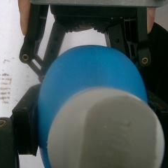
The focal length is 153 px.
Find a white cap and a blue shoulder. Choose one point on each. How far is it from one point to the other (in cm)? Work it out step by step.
White cap: pixel (105, 129), depth ≈ 5.4 cm
Blue shoulder: pixel (91, 73), depth ≈ 7.0 cm
Difference across the image ≈ 2.1 cm
Depth difference = 7.0 − 5.4 = 1.6 cm
Straight-line distance = √(difference across the image² + depth difference²) = √(2.1² + 1.6²) = 2.6 cm
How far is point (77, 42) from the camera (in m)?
0.37
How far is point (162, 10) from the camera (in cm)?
104.3
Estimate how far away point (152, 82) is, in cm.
44.8
